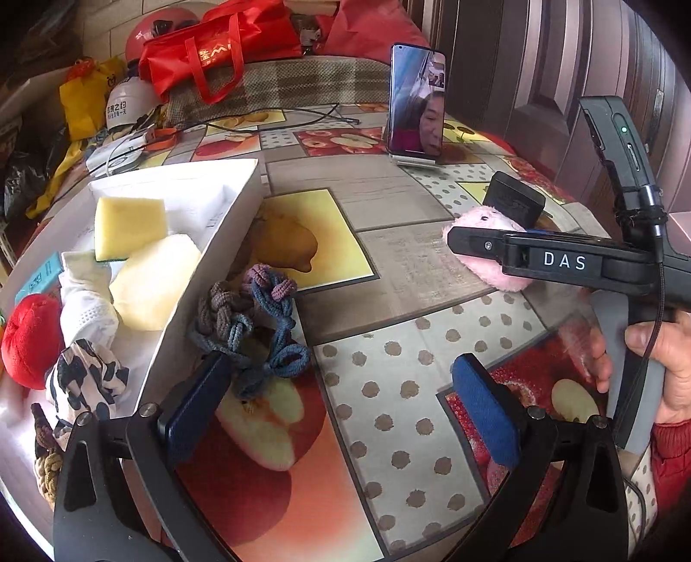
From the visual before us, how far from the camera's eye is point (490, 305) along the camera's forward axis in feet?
0.532

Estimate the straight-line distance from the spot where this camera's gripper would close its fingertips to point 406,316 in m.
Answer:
0.048

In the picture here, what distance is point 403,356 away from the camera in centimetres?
13.7

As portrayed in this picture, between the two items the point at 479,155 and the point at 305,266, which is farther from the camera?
the point at 479,155

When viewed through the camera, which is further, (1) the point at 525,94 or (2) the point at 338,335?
(1) the point at 525,94

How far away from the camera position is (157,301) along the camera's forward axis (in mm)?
119

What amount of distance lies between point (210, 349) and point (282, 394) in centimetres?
4.1

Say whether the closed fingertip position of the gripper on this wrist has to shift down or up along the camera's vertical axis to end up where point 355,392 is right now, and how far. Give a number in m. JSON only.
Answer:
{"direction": "down", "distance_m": 0.019}

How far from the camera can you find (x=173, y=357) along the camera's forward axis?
9.8cm

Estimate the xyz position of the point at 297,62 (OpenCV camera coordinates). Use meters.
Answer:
(-0.108, -0.536, 0.475)

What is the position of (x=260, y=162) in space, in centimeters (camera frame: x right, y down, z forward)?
(-9.8, -14.5, 28.8)

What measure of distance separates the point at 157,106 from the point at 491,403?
92.0cm

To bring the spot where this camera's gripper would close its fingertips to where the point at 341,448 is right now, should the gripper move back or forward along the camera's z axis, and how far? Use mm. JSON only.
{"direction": "back", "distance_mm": 27}

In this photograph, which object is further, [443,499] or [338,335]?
[338,335]

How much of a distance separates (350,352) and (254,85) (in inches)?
26.15

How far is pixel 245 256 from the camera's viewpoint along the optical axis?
7.11 inches

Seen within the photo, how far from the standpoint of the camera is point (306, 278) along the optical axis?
170 millimetres

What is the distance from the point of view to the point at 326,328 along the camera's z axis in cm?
14.7

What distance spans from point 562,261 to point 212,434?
180 mm

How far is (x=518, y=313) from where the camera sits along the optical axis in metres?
0.159

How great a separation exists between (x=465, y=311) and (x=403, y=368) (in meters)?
0.060

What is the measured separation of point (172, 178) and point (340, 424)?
0.810ft

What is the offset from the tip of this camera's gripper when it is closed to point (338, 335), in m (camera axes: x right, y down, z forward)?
(-0.002, -0.006, 0.014)

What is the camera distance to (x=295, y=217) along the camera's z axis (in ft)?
0.700

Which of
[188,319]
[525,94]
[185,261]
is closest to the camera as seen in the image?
[188,319]

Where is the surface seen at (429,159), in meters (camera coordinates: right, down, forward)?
(0.111, -0.155, 0.296)

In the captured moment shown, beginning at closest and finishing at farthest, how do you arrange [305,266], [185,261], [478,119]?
[185,261] < [305,266] < [478,119]
